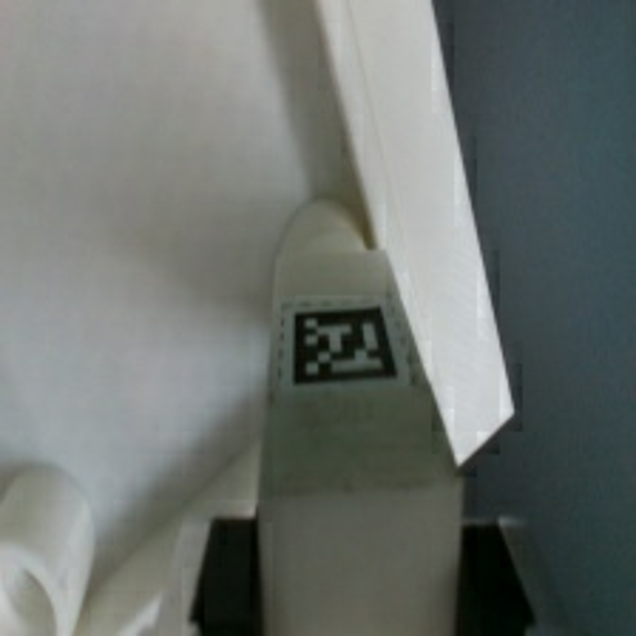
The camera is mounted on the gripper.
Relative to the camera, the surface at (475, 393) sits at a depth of 14.3 cm.
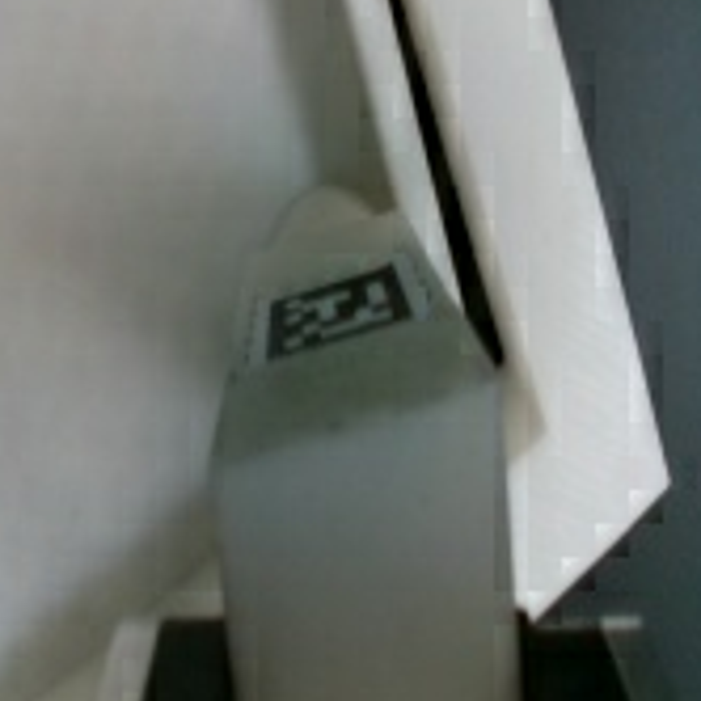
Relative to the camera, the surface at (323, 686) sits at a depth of 7.2 cm.
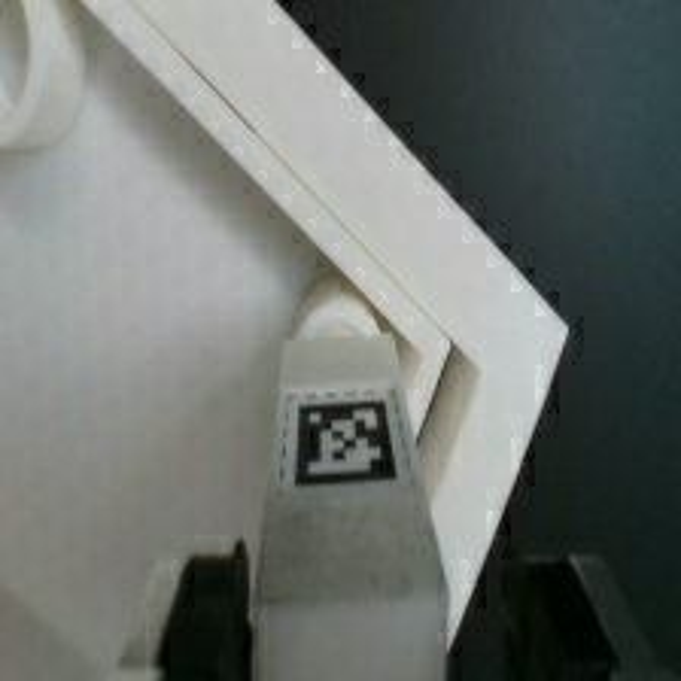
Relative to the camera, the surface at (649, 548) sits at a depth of 18.6 cm.
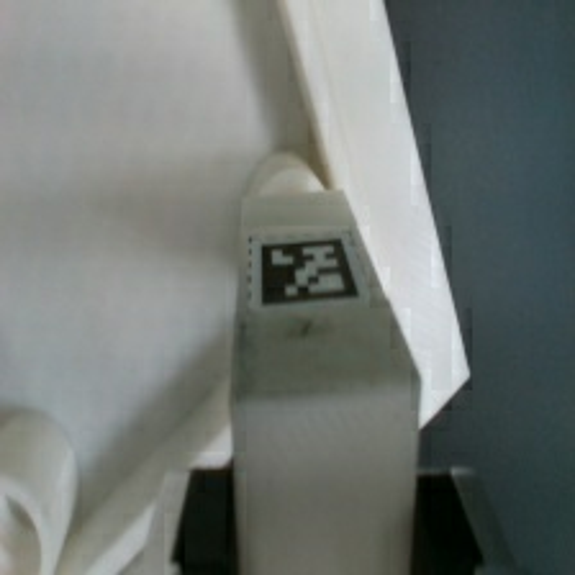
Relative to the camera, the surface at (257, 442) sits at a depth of 6.6 cm.
